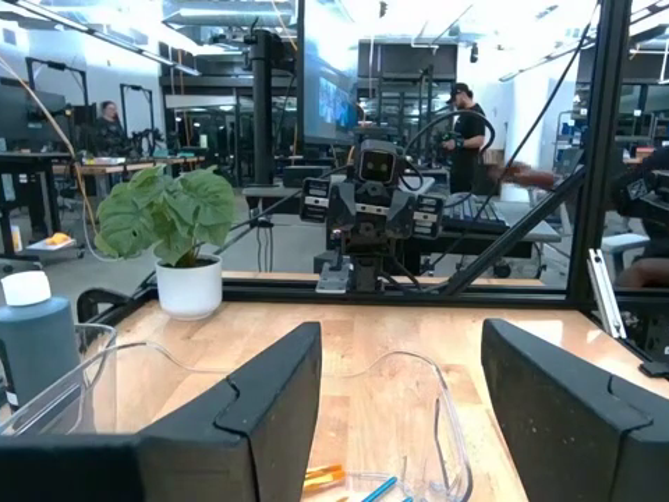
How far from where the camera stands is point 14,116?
3.793 metres

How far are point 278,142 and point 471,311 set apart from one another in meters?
0.750

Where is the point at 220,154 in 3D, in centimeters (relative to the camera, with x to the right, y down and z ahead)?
(-125.5, -107.6, 508.4)

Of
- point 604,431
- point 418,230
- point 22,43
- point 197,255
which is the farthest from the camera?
point 22,43

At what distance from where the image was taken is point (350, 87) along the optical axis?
1.440m

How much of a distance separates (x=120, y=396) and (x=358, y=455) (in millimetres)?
266

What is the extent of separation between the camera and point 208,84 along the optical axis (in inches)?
200.66

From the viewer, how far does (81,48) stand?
5.012 meters

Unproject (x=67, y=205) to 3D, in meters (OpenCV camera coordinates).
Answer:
(-2.646, -0.450, 4.586)

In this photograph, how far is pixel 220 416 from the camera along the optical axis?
0.206 ft

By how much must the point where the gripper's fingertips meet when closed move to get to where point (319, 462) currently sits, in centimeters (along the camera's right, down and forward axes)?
(-2.8, 16.0, 27.3)

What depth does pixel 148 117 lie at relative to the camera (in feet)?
16.890

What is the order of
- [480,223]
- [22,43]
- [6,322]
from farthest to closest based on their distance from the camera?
1. [22,43]
2. [480,223]
3. [6,322]

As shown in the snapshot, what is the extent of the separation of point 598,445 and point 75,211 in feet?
17.516

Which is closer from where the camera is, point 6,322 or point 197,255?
point 6,322

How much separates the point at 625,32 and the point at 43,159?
4.326 meters

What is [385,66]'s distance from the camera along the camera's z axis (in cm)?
488.1

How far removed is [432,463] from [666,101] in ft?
19.468

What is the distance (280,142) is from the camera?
1250mm

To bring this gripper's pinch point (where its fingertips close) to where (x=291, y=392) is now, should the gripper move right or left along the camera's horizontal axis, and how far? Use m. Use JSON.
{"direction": "left", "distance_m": 0.023}

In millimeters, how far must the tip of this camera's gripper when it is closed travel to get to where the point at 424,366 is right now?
467

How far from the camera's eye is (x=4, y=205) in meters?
3.731

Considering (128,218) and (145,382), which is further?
(128,218)

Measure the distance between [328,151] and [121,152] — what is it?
4151mm

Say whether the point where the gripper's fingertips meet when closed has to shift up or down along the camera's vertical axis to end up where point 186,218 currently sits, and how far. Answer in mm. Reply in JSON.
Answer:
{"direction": "up", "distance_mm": 62}

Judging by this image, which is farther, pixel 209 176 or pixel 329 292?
pixel 329 292

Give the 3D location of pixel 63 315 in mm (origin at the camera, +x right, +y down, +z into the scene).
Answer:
(-202, 48, 344)
